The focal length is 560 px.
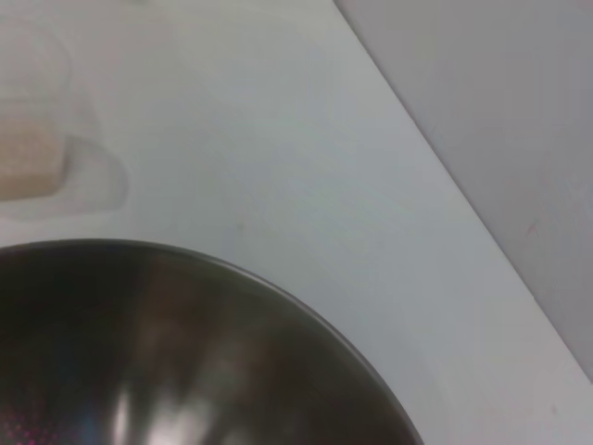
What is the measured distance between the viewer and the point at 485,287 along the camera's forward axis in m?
0.377

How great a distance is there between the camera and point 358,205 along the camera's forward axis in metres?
0.384

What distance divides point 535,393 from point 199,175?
242 millimetres

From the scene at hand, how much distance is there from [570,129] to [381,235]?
0.132m

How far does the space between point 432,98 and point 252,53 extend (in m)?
0.147

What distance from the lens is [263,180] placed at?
1.209ft

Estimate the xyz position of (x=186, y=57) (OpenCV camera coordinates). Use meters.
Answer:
(-0.086, -0.124, 0.418)

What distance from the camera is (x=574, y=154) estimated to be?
34.7cm

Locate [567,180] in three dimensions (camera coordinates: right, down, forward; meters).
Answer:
(0.166, -0.027, 0.355)

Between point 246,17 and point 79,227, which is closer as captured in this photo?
point 79,227

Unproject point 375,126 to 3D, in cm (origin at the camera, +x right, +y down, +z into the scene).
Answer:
(5.8, -7.7, 44.3)

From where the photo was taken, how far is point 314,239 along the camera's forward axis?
1.157ft

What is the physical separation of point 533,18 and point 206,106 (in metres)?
0.220

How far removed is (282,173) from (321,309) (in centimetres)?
10.3

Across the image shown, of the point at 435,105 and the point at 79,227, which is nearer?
the point at 79,227

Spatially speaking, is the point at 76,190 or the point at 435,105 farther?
the point at 435,105

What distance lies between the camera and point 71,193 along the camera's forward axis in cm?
31.4

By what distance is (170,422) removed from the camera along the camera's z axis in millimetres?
224

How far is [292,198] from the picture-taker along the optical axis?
0.367m

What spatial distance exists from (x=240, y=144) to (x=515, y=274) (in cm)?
21.1

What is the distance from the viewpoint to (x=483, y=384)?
12.95 inches
